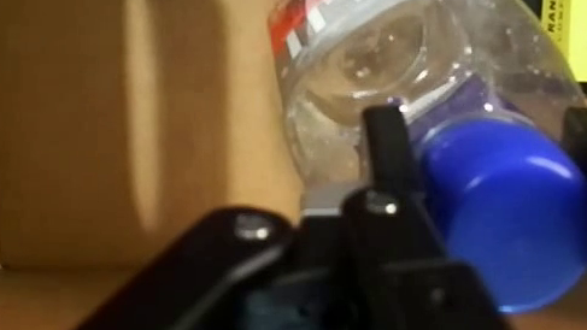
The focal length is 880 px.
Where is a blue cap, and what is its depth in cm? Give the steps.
Pixel: (508, 189)
Endpoints: (440, 127), (577, 281)
Size in the image = √((577 − 440)² + (281 − 127)²) = 206 px
Physical size ≈ 3.6 cm
Depth = focal length × physical size ÷ size in the image = 880 × 3.6 ÷ 206 = 15.4 cm
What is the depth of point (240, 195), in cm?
40.3
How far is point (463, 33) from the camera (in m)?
0.194
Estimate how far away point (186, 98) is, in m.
0.392
